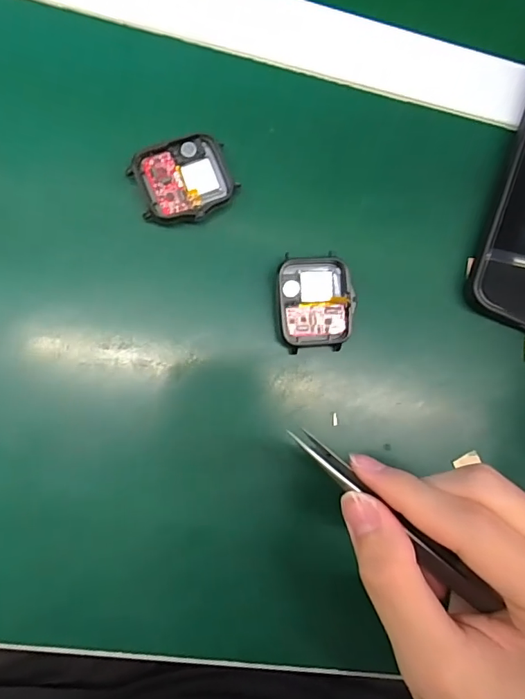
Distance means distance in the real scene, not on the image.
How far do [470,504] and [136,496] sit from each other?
160 millimetres

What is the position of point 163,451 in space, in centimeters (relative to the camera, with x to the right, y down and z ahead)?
(-5.3, 5.4, 26.0)

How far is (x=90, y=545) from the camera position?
0.238 m

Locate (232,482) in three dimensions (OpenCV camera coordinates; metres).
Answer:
(-0.016, 0.071, 0.261)

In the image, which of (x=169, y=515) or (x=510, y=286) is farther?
(x=510, y=286)

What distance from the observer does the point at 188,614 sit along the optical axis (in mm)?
237

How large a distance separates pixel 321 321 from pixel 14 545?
179mm

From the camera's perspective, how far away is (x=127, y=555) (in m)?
0.242

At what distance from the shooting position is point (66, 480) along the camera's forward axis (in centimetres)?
24.2

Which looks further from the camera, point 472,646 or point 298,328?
point 298,328

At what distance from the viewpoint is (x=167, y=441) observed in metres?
0.262

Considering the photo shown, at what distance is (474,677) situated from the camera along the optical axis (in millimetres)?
171

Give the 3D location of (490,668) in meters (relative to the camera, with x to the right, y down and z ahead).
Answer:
(0.081, 0.113, 0.173)

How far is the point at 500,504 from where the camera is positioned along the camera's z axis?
18.2 centimetres

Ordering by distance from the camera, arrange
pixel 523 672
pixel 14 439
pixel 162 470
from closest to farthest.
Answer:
pixel 523 672
pixel 14 439
pixel 162 470

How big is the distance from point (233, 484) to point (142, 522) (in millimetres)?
50

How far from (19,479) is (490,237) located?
268mm

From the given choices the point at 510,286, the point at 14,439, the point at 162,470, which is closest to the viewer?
the point at 14,439

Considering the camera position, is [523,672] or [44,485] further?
[44,485]

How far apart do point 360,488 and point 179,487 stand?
10.6 centimetres

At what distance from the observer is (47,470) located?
239 mm

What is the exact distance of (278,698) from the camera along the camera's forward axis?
1.262ft
